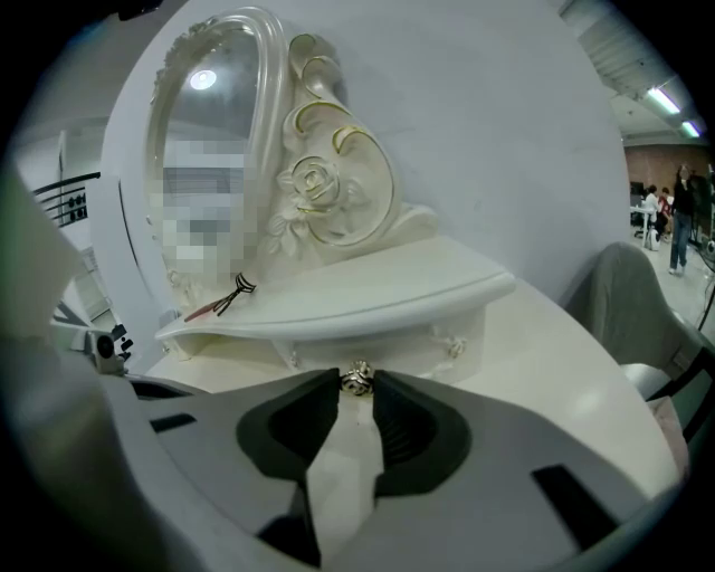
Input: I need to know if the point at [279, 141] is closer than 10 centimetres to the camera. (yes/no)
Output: No.
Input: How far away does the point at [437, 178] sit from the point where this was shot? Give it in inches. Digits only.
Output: 6.9
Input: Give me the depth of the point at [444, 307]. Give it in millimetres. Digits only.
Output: 68
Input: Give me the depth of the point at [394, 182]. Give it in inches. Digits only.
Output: 6.1
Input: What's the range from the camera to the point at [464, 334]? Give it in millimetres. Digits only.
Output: 91
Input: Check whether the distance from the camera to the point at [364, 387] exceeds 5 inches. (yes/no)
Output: No.
